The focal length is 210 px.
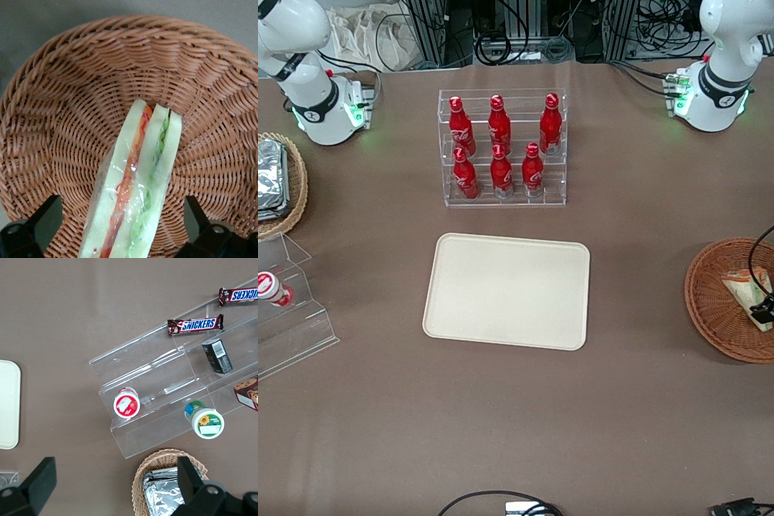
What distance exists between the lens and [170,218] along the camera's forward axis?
0.245 metres

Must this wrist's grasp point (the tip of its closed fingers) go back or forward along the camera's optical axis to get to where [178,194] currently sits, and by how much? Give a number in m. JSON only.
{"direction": "forward", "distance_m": 0.070}

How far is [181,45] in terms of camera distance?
15.7cm

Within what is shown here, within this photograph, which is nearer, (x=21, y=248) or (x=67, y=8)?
(x=21, y=248)

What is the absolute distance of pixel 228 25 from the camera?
0.630ft

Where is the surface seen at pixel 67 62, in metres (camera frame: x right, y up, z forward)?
(-0.054, 0.058, 0.186)

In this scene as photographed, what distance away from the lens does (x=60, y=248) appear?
9.92 inches

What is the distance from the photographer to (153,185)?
166mm

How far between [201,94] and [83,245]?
165 millimetres

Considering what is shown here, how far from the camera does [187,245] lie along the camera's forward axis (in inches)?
3.33

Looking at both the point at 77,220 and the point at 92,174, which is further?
the point at 77,220

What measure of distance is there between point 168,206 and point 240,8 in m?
0.216

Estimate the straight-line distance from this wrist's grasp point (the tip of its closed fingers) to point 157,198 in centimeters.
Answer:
2.6

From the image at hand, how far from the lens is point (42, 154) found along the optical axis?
0.807ft

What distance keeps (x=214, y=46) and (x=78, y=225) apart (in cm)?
25.3

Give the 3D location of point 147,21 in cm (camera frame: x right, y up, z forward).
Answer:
(1.4, 7.9, 15.3)

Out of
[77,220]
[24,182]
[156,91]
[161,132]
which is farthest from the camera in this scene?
[77,220]

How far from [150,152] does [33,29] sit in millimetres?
182

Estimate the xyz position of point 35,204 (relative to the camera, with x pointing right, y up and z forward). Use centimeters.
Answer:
(-10.9, -8.9, 24.8)

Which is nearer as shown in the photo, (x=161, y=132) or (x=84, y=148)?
(x=161, y=132)

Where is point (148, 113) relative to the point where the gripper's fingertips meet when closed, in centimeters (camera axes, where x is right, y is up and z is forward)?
(2.1, 6.9, 2.5)

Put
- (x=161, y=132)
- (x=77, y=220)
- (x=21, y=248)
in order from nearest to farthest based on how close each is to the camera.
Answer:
(x=21, y=248)
(x=161, y=132)
(x=77, y=220)

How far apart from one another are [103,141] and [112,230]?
10.2cm

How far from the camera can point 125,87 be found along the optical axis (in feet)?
0.696

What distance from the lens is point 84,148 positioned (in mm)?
239

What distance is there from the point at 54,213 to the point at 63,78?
0.122 m

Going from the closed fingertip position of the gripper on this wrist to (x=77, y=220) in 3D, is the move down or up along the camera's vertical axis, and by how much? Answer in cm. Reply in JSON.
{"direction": "down", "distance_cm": 6.3}
